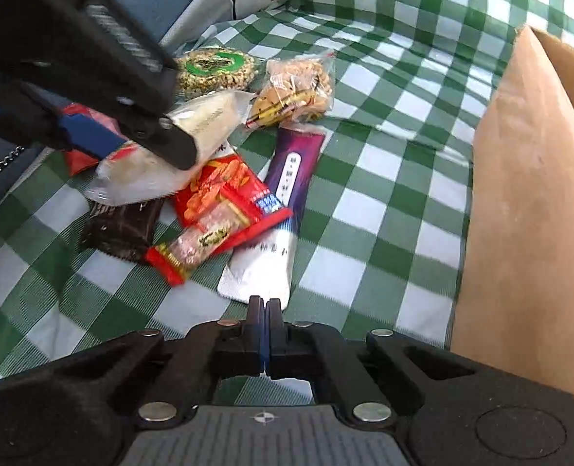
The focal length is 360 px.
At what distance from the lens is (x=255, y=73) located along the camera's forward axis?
33.4cm

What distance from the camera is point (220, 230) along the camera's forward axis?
20.9 cm

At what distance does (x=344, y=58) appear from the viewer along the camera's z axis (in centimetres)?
37.1

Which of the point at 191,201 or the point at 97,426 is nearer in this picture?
the point at 97,426

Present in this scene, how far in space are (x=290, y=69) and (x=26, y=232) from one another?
0.230 metres

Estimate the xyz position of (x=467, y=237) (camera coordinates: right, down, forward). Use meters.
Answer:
(0.133, 0.004, 0.246)

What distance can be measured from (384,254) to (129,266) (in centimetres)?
16.2

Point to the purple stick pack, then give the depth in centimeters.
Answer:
(291, 170), 25.5 centimeters

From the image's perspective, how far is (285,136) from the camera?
0.912 feet

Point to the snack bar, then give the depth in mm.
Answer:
[208, 124], 209 mm

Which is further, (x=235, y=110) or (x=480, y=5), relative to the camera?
(x=480, y=5)

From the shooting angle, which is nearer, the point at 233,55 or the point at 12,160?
the point at 12,160

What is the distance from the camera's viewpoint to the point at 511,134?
21.0 cm

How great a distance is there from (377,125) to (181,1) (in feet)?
0.783

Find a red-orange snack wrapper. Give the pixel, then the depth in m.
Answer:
(221,211), 0.216 m

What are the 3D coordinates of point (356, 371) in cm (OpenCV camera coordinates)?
(1.5, 3.0, 7.4)

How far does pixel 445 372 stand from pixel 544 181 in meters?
0.122

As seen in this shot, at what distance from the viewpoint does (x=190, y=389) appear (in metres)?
0.065

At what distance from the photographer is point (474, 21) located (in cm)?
37.3

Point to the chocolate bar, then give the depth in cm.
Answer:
(123,228), 20.2 cm

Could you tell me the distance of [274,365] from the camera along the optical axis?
3.75 inches
